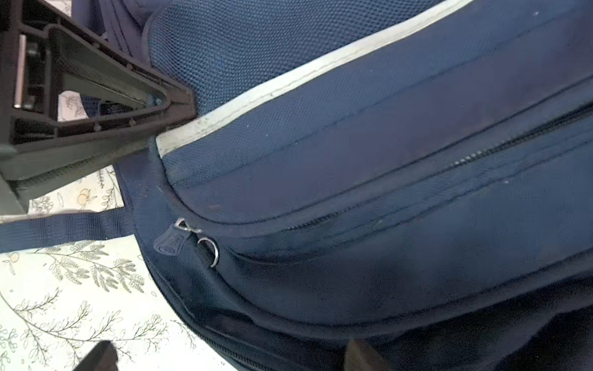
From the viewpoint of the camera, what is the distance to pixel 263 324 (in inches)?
6.21

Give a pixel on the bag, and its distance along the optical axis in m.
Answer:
[433, 110], 0.146 m

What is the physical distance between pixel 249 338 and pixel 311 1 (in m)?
0.159

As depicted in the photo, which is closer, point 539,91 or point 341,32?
point 539,91

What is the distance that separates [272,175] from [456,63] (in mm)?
87

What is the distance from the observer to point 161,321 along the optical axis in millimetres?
237

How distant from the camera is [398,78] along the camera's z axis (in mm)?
152

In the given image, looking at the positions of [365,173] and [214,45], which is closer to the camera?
[365,173]

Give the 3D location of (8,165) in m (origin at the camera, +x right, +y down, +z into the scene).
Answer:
(-0.098, -0.006, 0.098)

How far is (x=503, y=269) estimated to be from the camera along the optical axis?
15.6 cm

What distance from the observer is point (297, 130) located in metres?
0.150

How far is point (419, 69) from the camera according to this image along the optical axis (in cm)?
15.2

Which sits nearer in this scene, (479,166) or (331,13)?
(479,166)

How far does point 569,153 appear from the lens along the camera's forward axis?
0.146 metres

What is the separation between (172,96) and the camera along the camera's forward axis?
14.3 centimetres

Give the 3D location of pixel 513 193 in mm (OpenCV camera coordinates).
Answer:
(82, 2, 150)

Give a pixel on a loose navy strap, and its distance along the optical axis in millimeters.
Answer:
(59,230), 249 millimeters

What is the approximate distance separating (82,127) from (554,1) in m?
0.195

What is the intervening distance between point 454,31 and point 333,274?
111mm
